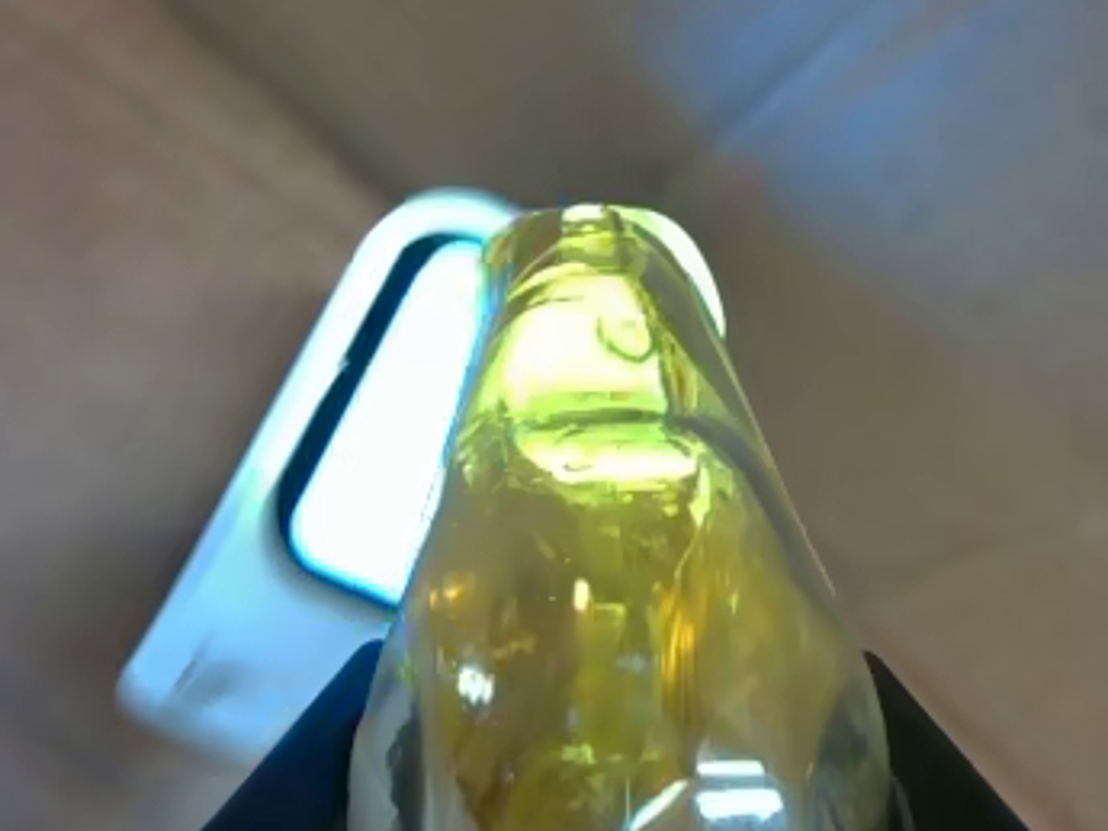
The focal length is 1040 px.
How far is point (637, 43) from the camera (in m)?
0.25
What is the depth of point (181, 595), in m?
0.21
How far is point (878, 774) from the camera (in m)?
0.07
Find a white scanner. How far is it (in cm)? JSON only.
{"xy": [329, 505], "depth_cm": 21.6}
